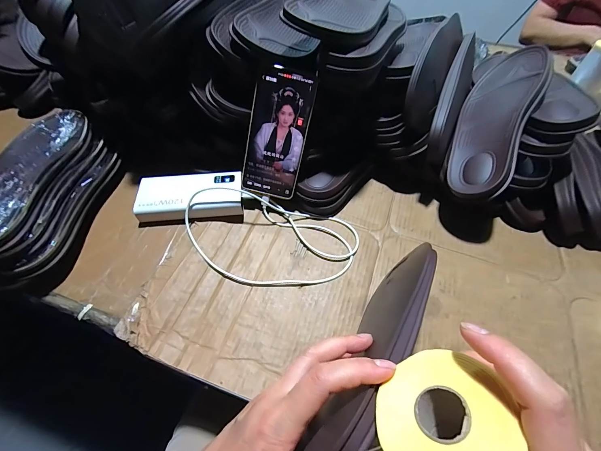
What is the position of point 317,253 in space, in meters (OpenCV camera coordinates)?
(0.024, 0.039, 0.396)

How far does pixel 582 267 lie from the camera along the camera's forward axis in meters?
0.40

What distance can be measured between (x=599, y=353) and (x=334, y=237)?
332 mm

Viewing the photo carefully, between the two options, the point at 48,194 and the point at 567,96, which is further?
the point at 567,96

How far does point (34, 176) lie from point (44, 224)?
0.07 m

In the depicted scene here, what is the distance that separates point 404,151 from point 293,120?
0.558 ft

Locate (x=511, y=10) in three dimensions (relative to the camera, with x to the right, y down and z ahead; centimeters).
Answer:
(79.2, -80.8, 108.6)

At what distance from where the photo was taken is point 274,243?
40.7cm

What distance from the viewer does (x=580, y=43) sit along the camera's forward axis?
802 mm

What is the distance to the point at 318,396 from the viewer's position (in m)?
0.17

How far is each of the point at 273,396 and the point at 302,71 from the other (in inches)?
13.75

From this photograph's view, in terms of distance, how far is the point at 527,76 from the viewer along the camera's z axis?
1.362ft

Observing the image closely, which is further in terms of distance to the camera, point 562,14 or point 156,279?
point 562,14

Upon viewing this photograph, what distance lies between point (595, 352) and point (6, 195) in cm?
70.5

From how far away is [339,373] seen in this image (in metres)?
0.17

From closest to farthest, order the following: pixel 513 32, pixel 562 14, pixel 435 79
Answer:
pixel 435 79, pixel 562 14, pixel 513 32

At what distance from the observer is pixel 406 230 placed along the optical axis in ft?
1.40

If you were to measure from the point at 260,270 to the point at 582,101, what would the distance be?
478 millimetres

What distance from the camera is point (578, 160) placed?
433 mm

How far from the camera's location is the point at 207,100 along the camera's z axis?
0.38m

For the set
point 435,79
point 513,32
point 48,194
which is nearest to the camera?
point 48,194

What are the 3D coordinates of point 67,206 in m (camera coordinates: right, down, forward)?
(-0.301, -0.025, 0.374)
